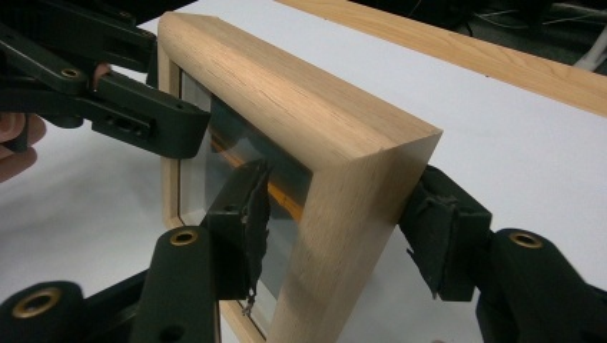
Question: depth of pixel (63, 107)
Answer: 0.104 m

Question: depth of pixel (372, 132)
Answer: 0.064 m

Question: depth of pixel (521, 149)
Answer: 0.217 m

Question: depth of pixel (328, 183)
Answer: 0.066 m

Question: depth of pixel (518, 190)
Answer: 0.195 m

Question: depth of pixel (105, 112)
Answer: 0.110 m

